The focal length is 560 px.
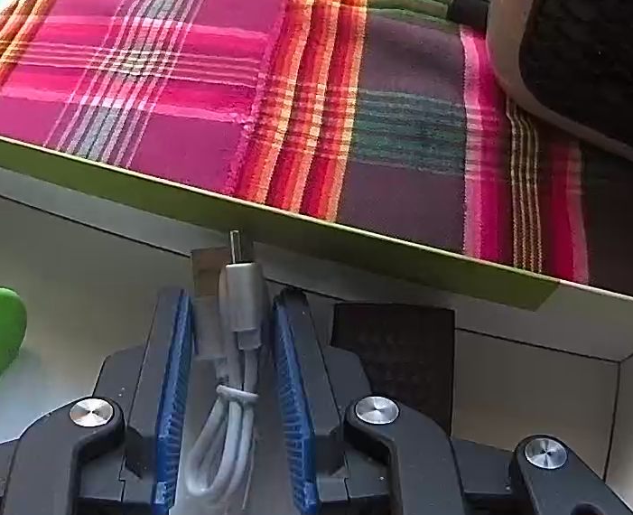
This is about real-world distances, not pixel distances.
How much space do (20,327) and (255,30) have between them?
13.1 centimetres

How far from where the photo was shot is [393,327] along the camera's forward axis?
0.386ft

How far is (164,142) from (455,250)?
0.093 m

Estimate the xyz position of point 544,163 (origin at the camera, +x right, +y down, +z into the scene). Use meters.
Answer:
(0.072, -0.027, 0.163)

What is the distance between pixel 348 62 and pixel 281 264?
0.281ft

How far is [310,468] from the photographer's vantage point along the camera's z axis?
3.10 inches

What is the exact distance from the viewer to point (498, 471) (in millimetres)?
80

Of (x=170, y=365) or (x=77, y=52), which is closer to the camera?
(x=170, y=365)

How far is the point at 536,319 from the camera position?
0.406 feet

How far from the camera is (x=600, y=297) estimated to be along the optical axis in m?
0.108

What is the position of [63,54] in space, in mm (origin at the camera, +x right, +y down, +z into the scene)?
(-94, -75, 183)

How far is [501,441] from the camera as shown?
5.01 inches

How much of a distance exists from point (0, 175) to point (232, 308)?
8.0cm

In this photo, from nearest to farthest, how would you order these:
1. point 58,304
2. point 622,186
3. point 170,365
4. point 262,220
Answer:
point 170,365, point 262,220, point 58,304, point 622,186

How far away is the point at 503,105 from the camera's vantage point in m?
0.173

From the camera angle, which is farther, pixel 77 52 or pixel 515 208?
pixel 77 52

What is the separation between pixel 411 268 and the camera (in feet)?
0.389

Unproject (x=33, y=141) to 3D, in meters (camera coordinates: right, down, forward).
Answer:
(-0.094, -0.037, 0.166)

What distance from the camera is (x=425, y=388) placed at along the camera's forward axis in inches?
4.42

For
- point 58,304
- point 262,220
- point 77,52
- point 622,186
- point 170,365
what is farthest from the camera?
point 77,52

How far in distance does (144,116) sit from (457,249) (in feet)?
0.350

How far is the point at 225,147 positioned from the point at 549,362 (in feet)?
0.369

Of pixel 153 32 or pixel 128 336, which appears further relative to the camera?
pixel 153 32
